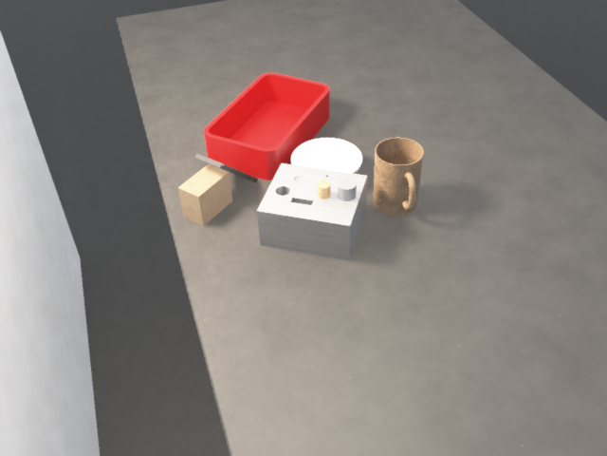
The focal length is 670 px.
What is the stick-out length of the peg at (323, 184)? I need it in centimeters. 2 cm.
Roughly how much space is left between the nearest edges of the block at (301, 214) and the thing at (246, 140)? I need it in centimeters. 5 cm.
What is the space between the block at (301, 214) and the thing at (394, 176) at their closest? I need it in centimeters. 2 cm.
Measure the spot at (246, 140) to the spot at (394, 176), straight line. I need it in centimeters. 35 cm.
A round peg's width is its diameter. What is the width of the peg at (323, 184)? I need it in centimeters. 2 cm.
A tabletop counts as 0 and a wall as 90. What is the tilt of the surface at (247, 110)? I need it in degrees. 90°.
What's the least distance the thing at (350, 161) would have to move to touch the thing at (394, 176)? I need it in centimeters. 4 cm.
